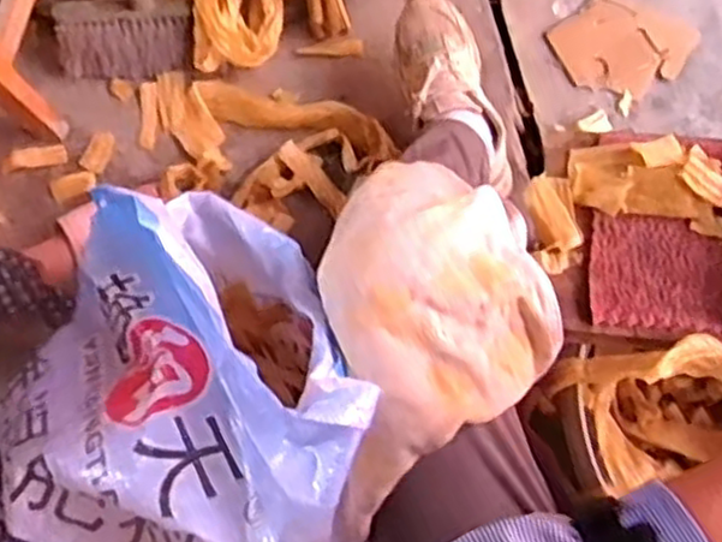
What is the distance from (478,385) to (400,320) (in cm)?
6.5

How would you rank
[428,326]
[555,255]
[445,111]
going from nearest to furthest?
1. [428,326]
2. [555,255]
3. [445,111]

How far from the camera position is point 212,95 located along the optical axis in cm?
101.7

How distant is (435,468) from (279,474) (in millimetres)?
117

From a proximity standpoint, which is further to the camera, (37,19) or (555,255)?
(37,19)

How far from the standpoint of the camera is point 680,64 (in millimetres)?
932

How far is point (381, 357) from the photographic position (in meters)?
0.524

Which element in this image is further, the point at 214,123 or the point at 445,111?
the point at 214,123

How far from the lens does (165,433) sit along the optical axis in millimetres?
560

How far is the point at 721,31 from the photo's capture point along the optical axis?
933 mm

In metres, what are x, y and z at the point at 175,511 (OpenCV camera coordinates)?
(-0.112, 0.147, 0.525)

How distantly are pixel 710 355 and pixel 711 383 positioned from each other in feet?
0.359

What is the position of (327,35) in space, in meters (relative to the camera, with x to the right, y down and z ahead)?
(-0.041, -0.293, 1.020)

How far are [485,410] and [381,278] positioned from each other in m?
0.108

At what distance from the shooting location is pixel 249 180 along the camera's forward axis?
38.08 inches

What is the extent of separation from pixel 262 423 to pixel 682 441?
33.2 cm

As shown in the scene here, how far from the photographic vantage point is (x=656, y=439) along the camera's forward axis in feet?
2.074

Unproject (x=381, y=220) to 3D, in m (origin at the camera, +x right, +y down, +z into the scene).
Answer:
(0.015, -0.035, 0.570)

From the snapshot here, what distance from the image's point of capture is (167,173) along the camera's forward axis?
96.7 cm

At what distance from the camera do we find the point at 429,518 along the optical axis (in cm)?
55.9

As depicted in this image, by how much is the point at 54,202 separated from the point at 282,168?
0.940 feet

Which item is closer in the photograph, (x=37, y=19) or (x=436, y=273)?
(x=436, y=273)

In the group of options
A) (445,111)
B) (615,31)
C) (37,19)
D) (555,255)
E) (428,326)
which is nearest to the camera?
(428,326)
